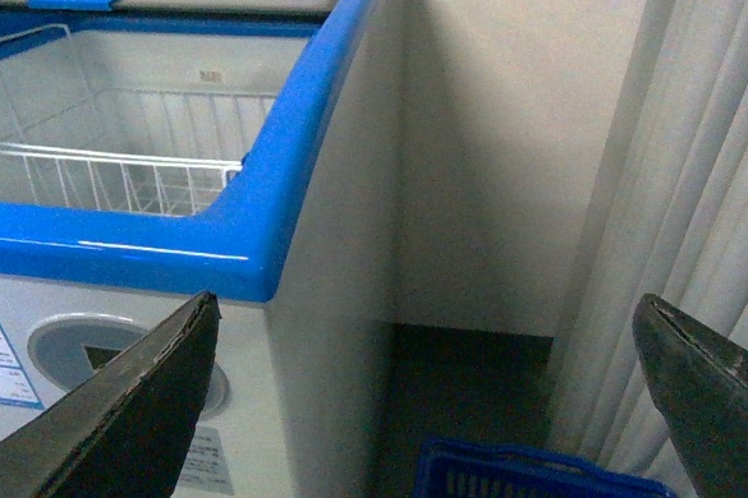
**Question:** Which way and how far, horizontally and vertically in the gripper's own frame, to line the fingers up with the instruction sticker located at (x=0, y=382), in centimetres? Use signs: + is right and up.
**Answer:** (-22.5, -16.6)

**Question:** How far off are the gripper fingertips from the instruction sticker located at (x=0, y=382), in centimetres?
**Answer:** 30.5

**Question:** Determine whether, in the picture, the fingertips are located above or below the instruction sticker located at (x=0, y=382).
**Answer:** above

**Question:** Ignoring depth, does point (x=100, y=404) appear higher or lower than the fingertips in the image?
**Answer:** lower

